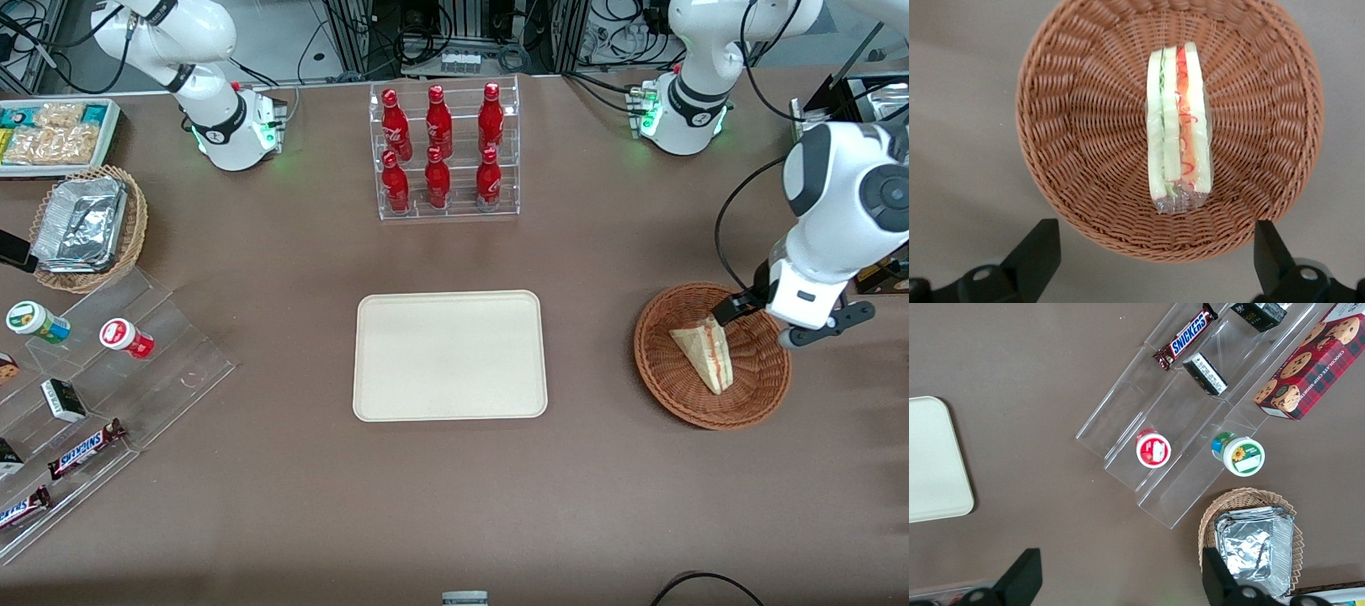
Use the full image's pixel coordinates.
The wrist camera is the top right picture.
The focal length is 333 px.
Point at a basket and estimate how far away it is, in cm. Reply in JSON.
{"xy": [1072, 167], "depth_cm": 35.8}
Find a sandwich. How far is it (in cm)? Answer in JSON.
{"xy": [1180, 127], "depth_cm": 26.8}
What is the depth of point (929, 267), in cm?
40.9
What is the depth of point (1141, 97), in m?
0.349
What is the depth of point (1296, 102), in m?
0.319
